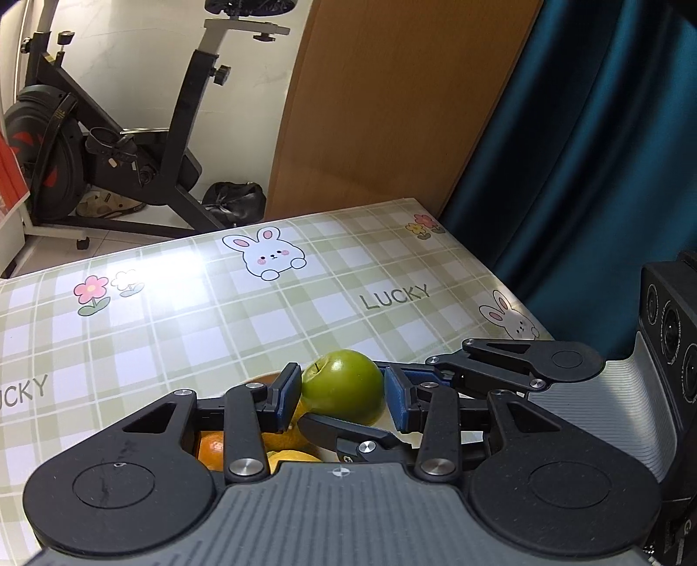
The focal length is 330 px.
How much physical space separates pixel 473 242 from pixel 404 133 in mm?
230

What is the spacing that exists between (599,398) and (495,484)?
0.087 metres

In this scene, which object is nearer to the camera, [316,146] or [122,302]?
[122,302]

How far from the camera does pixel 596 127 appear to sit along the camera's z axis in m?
0.303

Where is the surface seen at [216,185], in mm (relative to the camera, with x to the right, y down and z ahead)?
(-448, -388, 1064)

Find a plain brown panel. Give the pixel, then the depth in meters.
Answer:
[392, 100], 0.409 meters

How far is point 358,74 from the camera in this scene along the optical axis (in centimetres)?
37.8

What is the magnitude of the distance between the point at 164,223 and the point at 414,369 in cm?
107.9

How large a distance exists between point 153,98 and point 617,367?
127.6cm

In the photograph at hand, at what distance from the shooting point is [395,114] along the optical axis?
42.7 centimetres

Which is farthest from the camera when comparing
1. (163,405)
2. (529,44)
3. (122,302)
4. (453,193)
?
(453,193)

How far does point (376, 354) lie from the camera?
0.295 m

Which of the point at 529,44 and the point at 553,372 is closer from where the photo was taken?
the point at 553,372

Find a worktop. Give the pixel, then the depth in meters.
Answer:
(182, 313), 0.270 meters

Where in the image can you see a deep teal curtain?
(588,130)

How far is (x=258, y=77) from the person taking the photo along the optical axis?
0.863 metres

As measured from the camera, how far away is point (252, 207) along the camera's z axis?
1.017 meters

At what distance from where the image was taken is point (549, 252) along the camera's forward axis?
0.429 meters

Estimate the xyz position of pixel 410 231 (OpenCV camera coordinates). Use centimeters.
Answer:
(9.8, -8.9, 45.4)

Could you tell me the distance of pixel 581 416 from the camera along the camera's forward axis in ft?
0.308
